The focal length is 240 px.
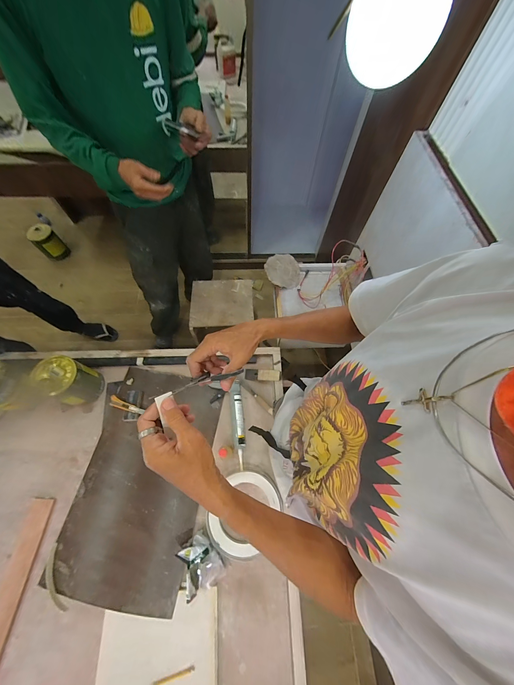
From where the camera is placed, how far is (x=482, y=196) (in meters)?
0.537

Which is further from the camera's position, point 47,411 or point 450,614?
point 47,411

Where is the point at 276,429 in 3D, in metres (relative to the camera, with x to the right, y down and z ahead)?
(0.050, 0.223, 0.606)

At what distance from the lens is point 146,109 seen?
702mm

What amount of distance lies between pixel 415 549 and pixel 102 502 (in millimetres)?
1087

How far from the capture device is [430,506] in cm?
17.7

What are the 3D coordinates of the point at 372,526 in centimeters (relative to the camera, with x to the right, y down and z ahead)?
(10.7, 17.1, 22.1)

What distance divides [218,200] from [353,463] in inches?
77.45

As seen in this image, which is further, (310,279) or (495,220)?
(310,279)

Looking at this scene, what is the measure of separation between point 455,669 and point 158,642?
3.366 feet

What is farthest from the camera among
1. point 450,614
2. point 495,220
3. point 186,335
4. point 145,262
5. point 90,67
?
point 186,335

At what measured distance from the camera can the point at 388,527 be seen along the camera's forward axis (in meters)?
0.206

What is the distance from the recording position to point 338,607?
0.921ft

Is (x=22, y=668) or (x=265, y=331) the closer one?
(x=265, y=331)

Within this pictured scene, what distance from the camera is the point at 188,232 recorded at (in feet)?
3.898

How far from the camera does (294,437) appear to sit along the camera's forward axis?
1.497ft

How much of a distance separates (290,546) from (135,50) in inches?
44.21

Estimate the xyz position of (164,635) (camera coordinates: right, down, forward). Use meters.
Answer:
(-0.293, 0.925, 0.748)

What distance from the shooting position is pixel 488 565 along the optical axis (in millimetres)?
146

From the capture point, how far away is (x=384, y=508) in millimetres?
209

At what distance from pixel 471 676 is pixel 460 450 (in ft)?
0.465

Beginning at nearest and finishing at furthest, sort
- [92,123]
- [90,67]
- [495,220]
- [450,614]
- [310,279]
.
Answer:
1. [450,614]
2. [495,220]
3. [90,67]
4. [92,123]
5. [310,279]

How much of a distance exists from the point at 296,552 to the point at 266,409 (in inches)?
29.94
